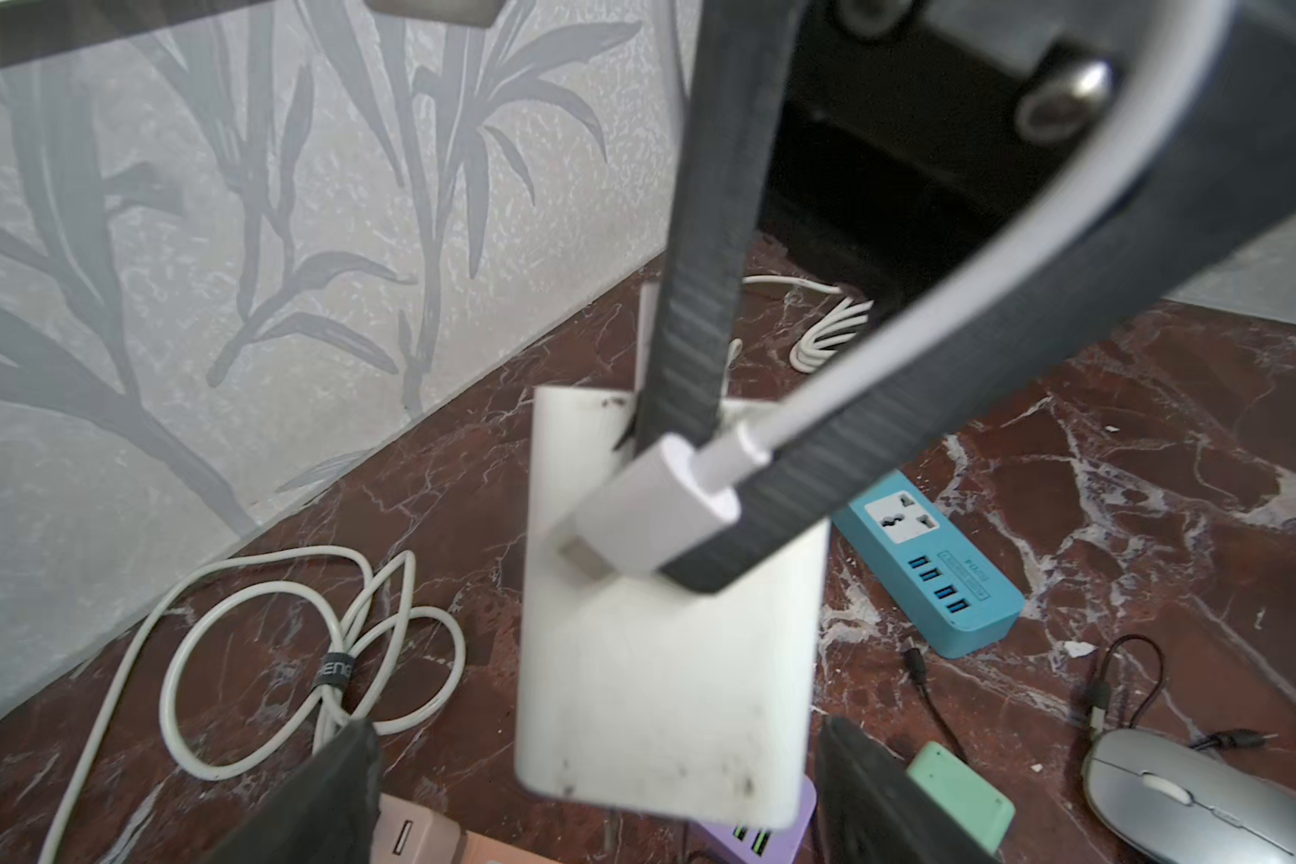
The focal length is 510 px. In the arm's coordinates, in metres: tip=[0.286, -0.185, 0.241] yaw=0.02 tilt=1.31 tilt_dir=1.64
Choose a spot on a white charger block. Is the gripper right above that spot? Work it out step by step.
White charger block: at (662, 672)
Spot straight below the gripper: (597, 743)
Error right in the picture ≈ 0.015 m
Error up in the picture ≈ -0.001 m
Picture right, in the arm's axes = (cos(yaw), sin(yaw)) = (cos(0.02), sin(0.02)) = (1.000, 0.020)
Picture up, in the arm's axes = (-sin(yaw), cos(yaw)) = (-0.020, 1.000)
Move = error right × picture right + error up × picture up = 0.015 × (1.000, 0.020) + (-0.001) × (-0.020, 1.000) = (0.015, -0.001) m
Target = tip + move = (0.286, -0.185) + (0.015, -0.001) = (0.301, -0.186) m
Length of the move = √(0.015² + (-0.001)²) = 0.015 m
Lined up (within 0.02 m)? 0.015 < 0.02, so yes
